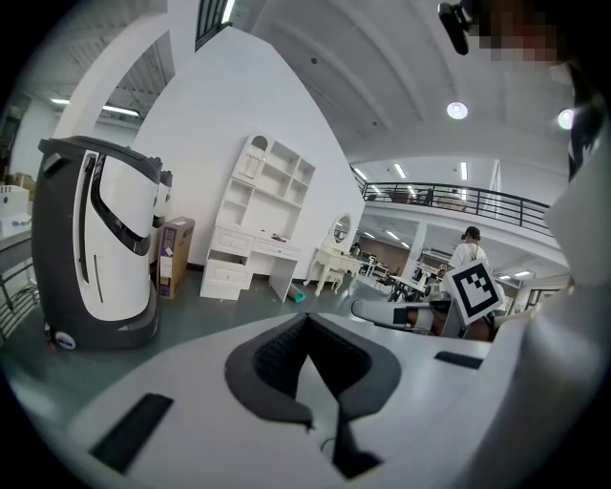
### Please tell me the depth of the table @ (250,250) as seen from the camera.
1.38 m

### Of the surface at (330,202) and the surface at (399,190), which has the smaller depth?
the surface at (330,202)

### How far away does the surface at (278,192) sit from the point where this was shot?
1.98 m

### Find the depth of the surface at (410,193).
4.04 m

